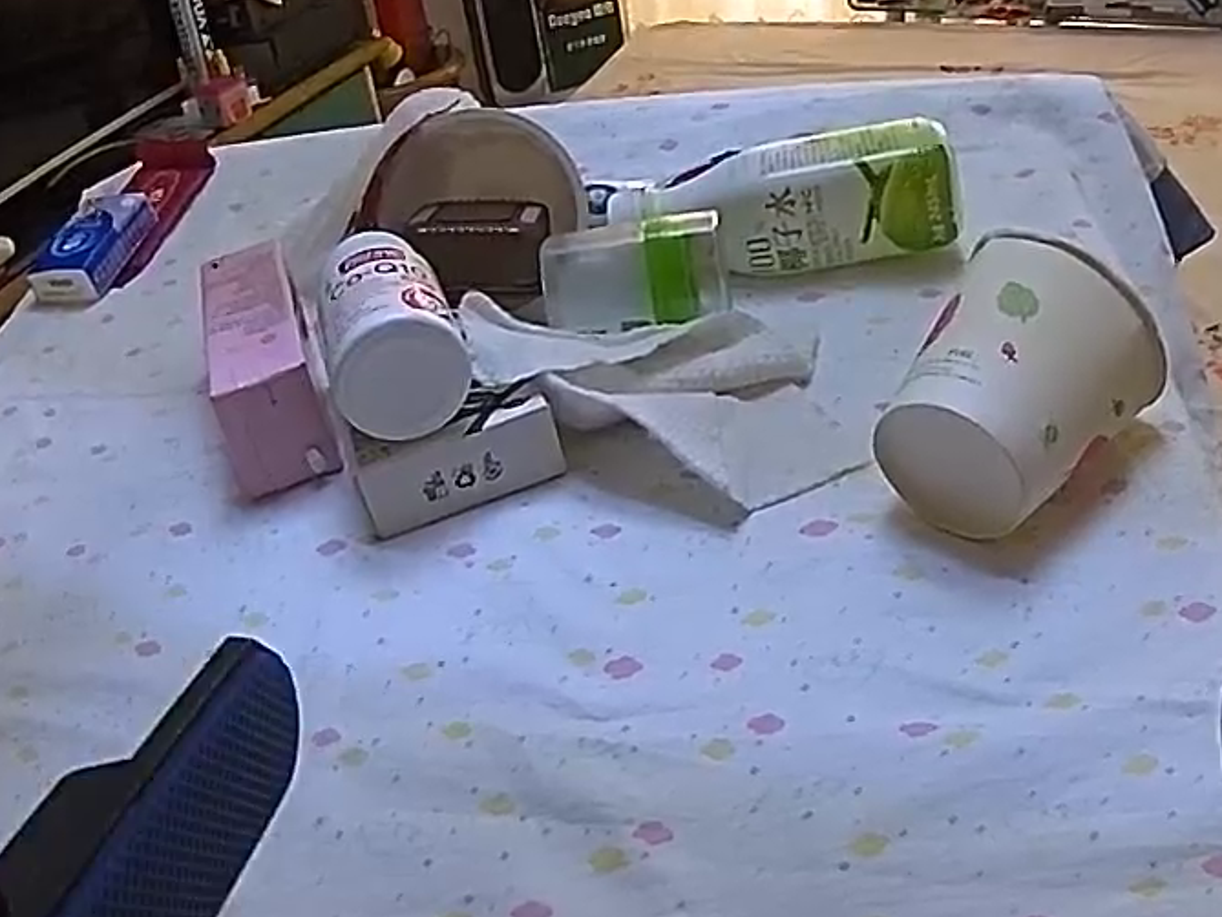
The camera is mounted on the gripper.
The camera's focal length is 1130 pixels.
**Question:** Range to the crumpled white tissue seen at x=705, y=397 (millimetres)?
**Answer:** Approximately 399 millimetres.

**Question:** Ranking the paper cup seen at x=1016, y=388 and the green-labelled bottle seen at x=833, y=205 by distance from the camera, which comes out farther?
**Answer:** The green-labelled bottle is further away.

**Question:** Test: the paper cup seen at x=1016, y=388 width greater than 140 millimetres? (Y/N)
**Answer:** N

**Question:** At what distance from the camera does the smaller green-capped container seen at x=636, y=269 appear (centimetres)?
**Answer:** That's 42.9 centimetres.

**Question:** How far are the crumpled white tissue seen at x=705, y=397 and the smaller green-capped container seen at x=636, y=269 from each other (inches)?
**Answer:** 2.4 inches or so.

